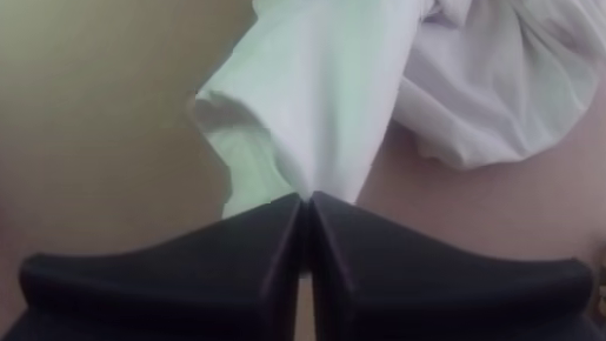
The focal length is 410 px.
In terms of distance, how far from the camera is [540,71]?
0.30 metres

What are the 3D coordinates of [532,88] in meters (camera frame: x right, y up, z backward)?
(0.197, 0.063, -0.302)

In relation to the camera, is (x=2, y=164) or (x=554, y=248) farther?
(x=554, y=248)

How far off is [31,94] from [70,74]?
0.04 metres

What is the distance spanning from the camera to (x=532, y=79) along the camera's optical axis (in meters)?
0.30

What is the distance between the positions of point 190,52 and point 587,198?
1.268ft

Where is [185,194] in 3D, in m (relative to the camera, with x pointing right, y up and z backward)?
(-0.081, -0.018, -0.273)

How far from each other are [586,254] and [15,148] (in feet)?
1.65

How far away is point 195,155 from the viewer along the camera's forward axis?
27.8cm

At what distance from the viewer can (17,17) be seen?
0.27 metres

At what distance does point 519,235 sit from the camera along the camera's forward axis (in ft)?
1.01

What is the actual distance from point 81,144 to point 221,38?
0.13 metres

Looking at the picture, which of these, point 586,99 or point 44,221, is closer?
point 44,221

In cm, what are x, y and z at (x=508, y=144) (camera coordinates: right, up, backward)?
(16.1, 1.6, -28.9)

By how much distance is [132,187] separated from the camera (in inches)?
10.52

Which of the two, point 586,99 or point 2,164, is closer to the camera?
point 2,164

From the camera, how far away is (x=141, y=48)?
283 millimetres

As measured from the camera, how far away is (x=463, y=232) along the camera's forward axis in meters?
0.30

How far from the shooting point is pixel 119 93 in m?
0.28

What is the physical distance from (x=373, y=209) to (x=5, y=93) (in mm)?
304

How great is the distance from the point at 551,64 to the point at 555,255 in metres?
0.17
